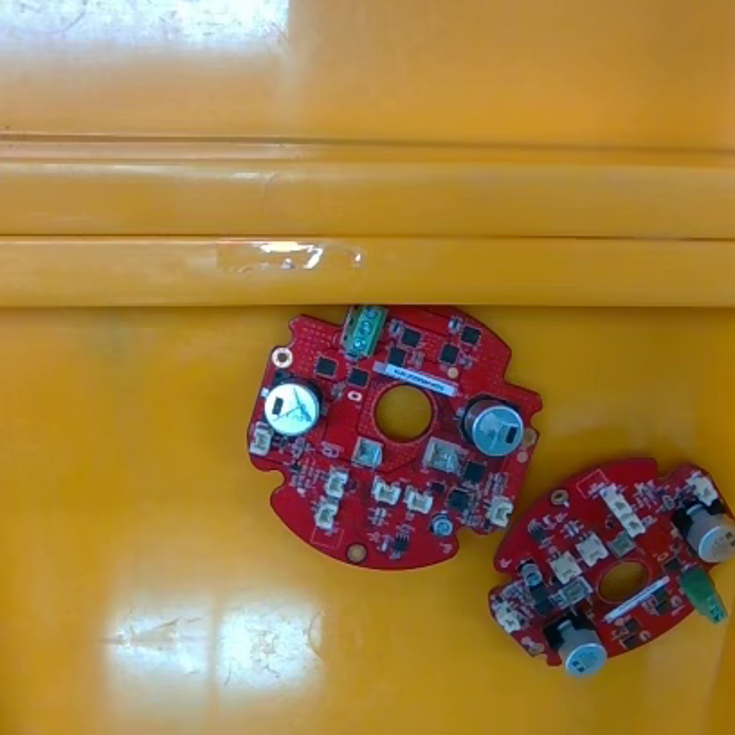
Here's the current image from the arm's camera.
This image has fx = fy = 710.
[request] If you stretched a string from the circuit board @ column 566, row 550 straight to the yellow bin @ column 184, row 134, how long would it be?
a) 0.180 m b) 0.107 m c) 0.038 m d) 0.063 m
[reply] a
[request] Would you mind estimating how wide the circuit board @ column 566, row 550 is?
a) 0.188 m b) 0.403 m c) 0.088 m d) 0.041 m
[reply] c
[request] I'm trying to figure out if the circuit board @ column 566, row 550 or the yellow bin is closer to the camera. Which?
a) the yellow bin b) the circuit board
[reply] a
